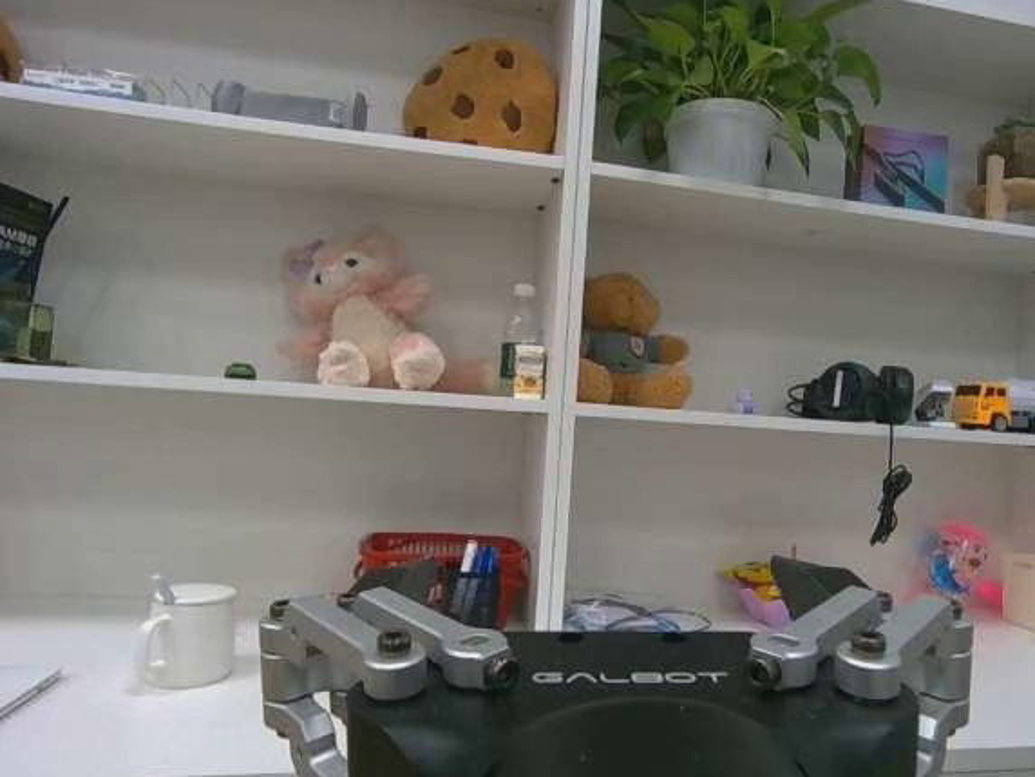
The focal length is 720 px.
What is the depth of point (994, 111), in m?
1.41
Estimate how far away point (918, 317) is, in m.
1.40
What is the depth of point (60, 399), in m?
1.08
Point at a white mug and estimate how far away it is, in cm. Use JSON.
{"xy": [187, 636], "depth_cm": 76.6}
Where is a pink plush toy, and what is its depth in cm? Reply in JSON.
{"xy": [364, 317], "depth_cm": 106.5}
